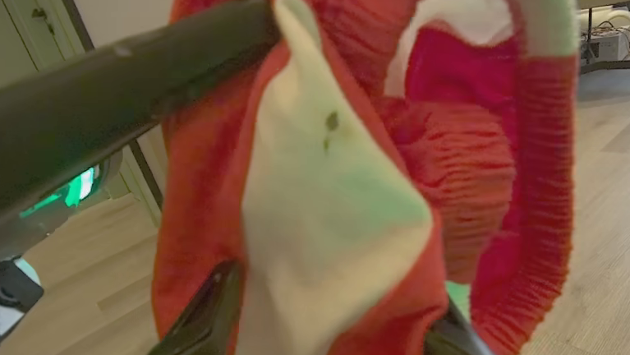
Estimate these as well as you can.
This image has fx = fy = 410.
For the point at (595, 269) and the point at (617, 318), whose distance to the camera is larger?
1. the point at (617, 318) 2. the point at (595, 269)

2

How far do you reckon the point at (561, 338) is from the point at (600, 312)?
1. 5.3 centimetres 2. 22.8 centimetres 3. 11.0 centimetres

3

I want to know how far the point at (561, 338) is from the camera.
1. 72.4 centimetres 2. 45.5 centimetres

1

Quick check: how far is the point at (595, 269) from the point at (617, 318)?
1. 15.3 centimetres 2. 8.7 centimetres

1

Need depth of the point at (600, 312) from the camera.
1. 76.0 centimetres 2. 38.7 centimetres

1

